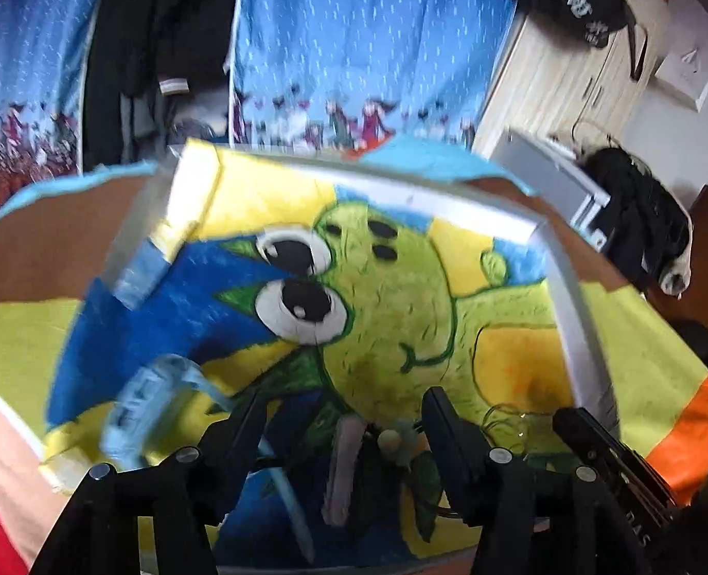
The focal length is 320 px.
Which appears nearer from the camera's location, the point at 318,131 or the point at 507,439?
the point at 507,439

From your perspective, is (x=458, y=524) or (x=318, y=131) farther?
(x=318, y=131)

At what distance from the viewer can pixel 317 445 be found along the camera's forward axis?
14.3 cm

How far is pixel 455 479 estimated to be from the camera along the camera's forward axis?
0.07 metres

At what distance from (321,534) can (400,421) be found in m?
0.07

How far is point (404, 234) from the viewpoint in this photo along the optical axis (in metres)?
0.24

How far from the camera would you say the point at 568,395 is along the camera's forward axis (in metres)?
0.21

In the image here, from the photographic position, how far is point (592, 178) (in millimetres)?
608

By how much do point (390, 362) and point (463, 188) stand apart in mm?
171

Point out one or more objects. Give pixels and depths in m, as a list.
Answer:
- frog drawing (391, 315): 0.200 m
- white tray (566, 294): 0.251 m

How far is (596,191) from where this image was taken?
1.766 feet

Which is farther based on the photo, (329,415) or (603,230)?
(603,230)

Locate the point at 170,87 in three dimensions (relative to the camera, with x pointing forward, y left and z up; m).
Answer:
(0.623, 0.487, 0.560)

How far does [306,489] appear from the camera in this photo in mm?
128

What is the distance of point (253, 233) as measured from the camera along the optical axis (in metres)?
0.20

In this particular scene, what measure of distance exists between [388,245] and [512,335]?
4.72 inches

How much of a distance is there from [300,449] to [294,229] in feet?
0.46

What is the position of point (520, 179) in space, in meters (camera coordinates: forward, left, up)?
(0.749, -0.460, 0.304)
